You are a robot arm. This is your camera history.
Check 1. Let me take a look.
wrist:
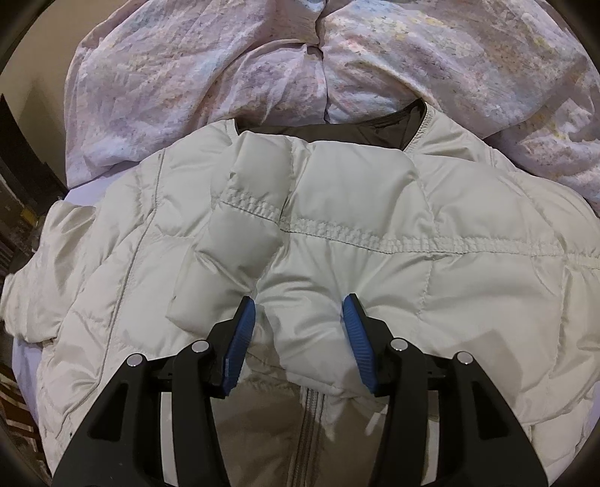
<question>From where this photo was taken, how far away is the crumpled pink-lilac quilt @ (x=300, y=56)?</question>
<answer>198 mm.</answer>
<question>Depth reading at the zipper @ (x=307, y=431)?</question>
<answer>87 mm.</answer>
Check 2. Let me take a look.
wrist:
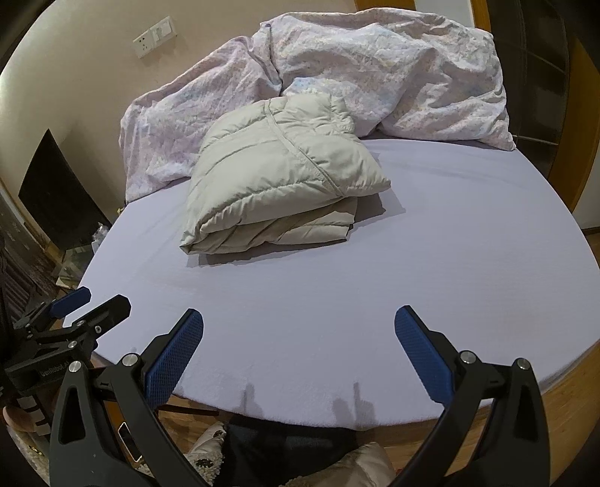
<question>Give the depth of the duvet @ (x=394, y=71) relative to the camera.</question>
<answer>353 mm.</answer>
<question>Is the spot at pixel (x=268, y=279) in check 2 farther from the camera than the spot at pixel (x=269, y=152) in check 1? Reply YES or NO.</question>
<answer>YES.</answer>
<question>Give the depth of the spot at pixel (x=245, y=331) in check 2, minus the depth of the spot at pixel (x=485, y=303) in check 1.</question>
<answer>160 mm.</answer>
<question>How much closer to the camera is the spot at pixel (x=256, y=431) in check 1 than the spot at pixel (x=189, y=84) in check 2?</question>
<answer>364 mm.</answer>
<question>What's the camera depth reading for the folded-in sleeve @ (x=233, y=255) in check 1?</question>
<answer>119 mm.</answer>
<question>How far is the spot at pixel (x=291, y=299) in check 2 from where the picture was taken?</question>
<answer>272 mm.</answer>
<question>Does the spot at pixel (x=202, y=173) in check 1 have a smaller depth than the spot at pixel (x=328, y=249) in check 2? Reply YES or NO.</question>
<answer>YES.</answer>
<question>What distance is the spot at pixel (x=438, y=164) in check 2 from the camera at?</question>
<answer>374 mm.</answer>
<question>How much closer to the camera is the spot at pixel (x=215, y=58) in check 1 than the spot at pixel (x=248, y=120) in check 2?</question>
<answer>180 mm.</answer>
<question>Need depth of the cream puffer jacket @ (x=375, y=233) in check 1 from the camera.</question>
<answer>129 mm.</answer>
